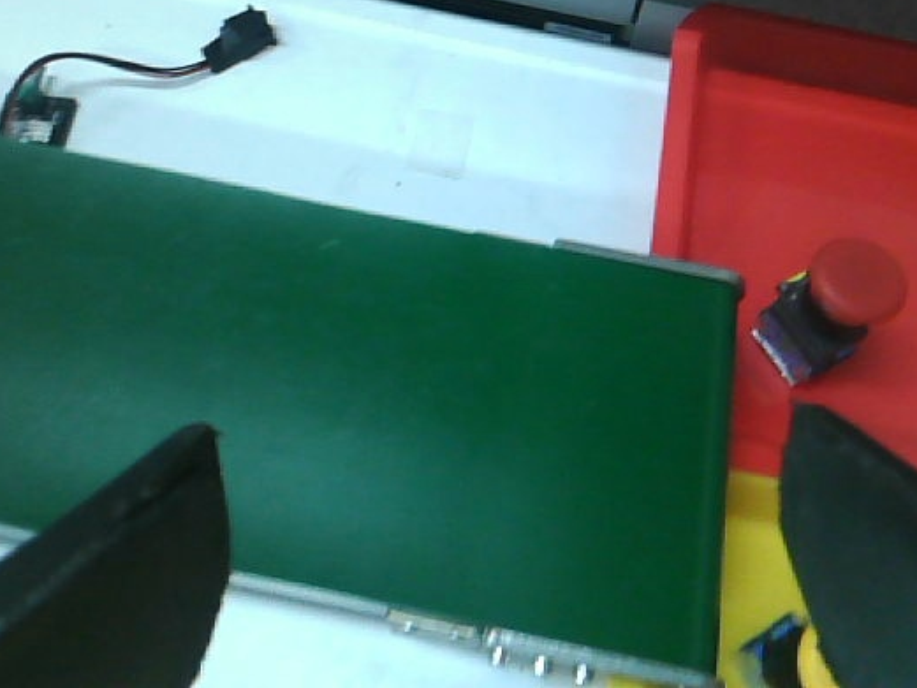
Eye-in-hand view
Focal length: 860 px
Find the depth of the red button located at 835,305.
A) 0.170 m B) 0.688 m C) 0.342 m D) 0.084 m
C
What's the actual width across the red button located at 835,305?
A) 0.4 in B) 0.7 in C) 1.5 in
C
